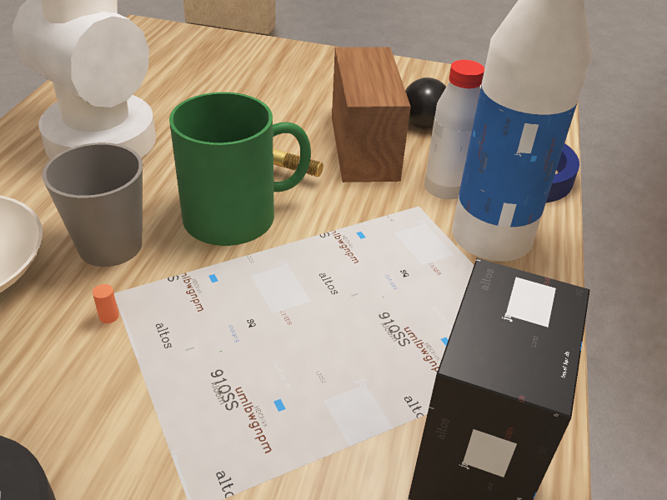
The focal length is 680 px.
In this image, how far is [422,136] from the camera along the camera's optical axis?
0.77 metres

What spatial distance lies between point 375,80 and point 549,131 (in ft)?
0.69

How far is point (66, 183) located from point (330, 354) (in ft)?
0.88

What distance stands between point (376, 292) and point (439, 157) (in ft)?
0.53

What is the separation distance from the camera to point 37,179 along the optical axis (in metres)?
0.68

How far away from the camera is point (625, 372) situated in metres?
1.44

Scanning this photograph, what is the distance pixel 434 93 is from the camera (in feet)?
2.43

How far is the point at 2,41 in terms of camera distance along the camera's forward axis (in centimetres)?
246.5

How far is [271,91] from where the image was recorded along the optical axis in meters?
0.83

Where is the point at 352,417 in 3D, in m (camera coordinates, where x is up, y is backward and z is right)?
(-0.118, -0.483, 0.013)

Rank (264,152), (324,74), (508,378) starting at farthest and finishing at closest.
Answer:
(324,74), (264,152), (508,378)

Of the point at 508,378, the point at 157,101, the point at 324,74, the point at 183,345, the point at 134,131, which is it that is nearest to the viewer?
the point at 508,378

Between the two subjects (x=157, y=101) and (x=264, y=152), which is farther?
(x=157, y=101)

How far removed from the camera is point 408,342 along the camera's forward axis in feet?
1.76

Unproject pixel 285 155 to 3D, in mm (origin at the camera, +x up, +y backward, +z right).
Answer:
(94, -681, -48)

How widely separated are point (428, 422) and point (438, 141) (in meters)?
0.36

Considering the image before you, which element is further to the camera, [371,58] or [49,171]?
[371,58]

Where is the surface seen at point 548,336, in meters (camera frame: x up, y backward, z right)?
(-0.043, -0.338, 0.106)

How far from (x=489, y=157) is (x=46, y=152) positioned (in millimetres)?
447

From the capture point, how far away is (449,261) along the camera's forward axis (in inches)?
24.07

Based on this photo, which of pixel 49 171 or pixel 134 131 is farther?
pixel 134 131

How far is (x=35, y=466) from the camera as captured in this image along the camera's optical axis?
40.7 centimetres

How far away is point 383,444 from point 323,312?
13.0 centimetres
